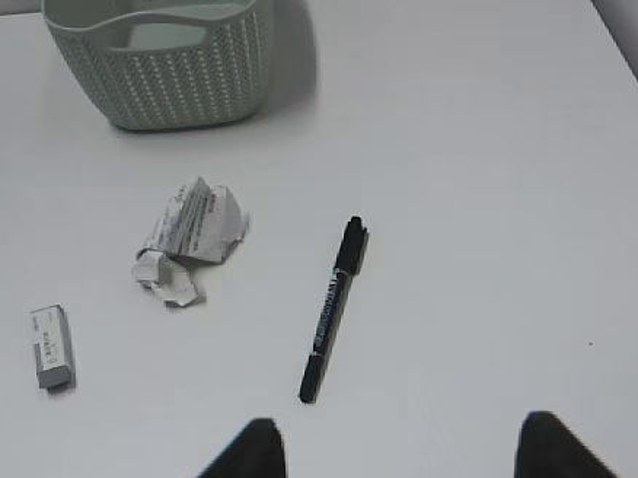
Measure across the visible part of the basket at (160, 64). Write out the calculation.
Actual size ≈ 13.1 cm
Edge pixels: (69, 64), (270, 64)
Size in pixels = 270 - 69 = 201 px
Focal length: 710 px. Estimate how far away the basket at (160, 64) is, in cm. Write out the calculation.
Depth = focal length · actual size / size in pixels = 710 · 13.1 / 201 = 46.3 cm
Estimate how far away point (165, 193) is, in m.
0.49
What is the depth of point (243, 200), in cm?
48.1
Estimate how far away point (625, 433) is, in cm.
37.0
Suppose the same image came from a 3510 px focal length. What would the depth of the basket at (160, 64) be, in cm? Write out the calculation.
Depth = focal length · actual size / size in pixels = 3510 · 13.1 / 201 = 228.8 cm
